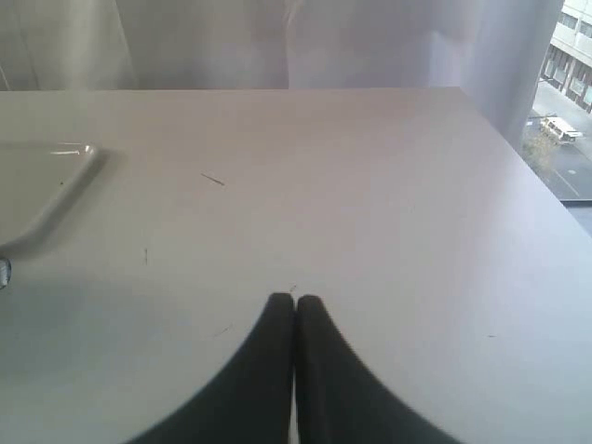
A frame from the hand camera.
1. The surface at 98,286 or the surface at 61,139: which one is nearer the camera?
the surface at 98,286
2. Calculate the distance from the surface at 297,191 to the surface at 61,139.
Around 320mm, point to point.
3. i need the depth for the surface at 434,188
Looks like 455mm.
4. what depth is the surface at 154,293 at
Around 347mm.
